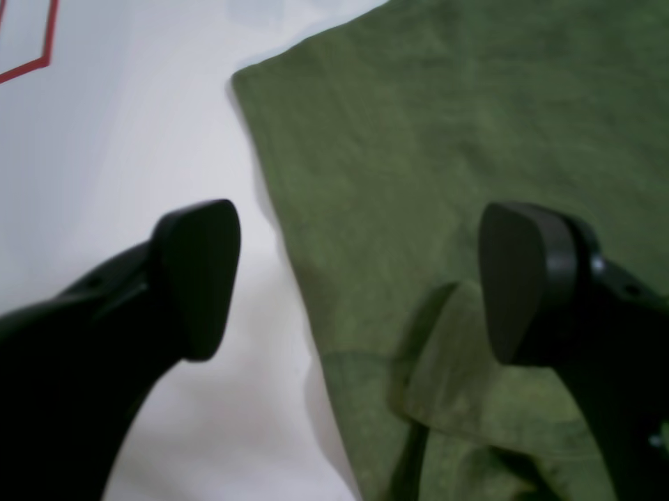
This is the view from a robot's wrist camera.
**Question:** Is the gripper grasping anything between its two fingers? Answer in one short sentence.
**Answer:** No, its fingers are spread apart with nothing gripped between them.

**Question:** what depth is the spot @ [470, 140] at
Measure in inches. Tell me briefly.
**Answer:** I'd say 7.5 in.

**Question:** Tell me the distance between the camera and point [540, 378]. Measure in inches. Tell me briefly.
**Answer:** Looks like 6.2 in.

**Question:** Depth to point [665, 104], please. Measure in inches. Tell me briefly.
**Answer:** Point [665, 104] sits about 6.4 in away.

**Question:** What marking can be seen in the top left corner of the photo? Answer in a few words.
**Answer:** Red lines meeting at an angle

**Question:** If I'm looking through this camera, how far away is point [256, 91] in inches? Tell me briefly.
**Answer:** Roughly 9.7 in.

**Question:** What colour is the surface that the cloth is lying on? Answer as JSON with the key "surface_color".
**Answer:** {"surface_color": "white"}

